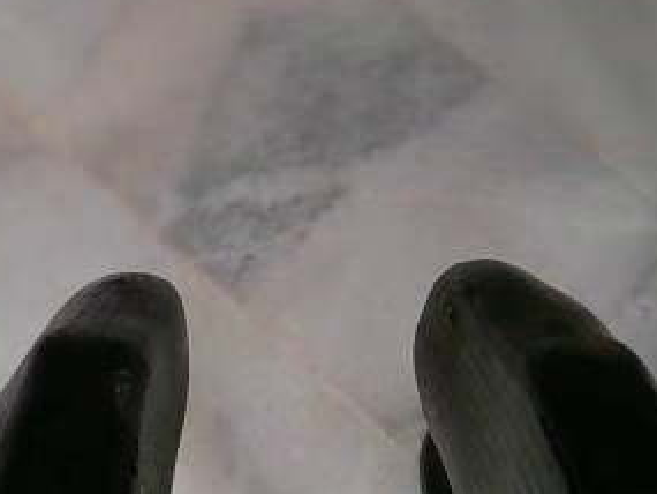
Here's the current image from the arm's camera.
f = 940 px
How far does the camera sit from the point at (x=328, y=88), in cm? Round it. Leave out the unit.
71
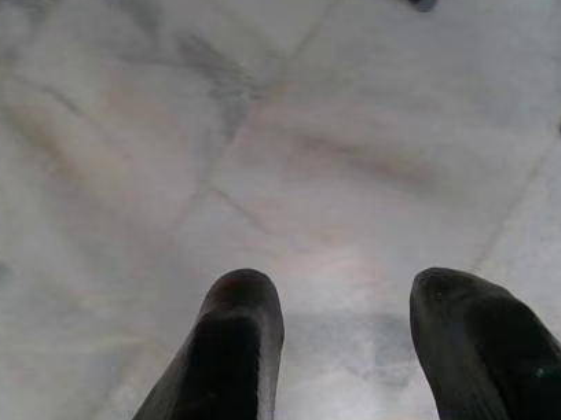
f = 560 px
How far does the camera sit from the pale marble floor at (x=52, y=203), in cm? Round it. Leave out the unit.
66
